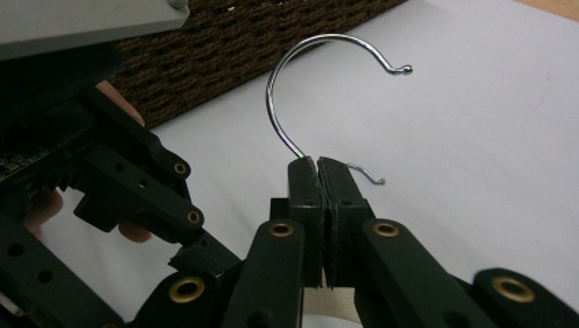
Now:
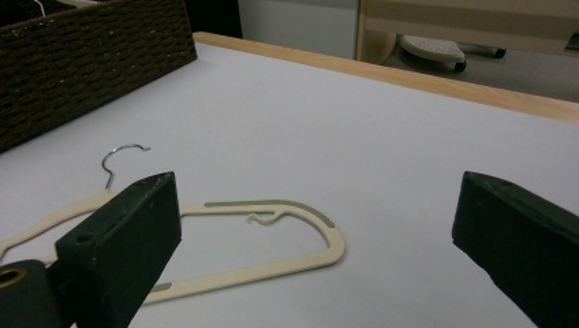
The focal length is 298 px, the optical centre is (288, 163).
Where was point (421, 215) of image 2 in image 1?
out of view
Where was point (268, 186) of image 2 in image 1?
out of view
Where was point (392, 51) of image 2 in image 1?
out of view
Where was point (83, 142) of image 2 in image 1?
[270, 135]
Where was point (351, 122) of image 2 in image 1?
out of view
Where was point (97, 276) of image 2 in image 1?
on the gripper
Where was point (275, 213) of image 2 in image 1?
out of view
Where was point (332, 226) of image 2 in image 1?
out of view
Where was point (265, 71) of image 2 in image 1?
[555, 45]
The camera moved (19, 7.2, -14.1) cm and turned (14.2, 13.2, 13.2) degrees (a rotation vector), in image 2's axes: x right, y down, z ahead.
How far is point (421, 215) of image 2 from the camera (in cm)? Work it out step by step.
Same point in image 1: out of view, so can't triangulate
Estimated depth ≈ 25.2 cm
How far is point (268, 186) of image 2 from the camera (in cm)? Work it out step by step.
Same point in image 1: out of view, so can't triangulate
Estimated depth ≈ 29.0 cm
